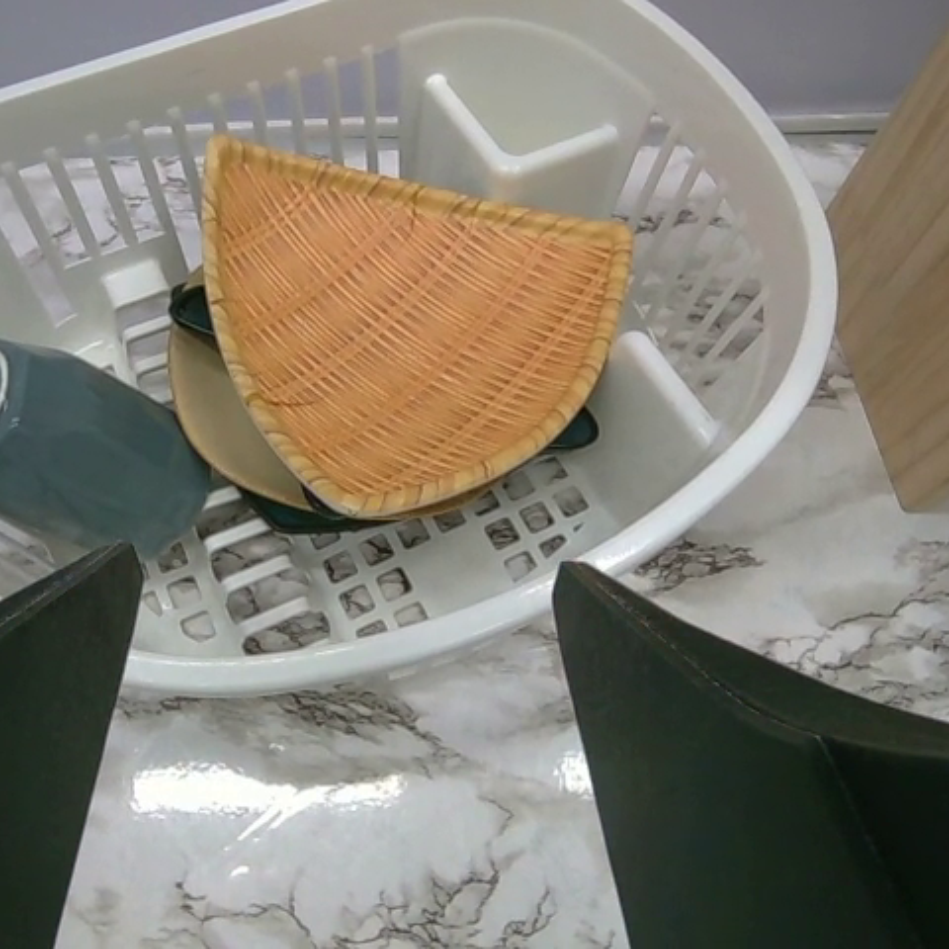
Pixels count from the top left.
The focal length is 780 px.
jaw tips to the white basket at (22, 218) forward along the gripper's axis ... 29.6 centimetres
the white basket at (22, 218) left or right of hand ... Left
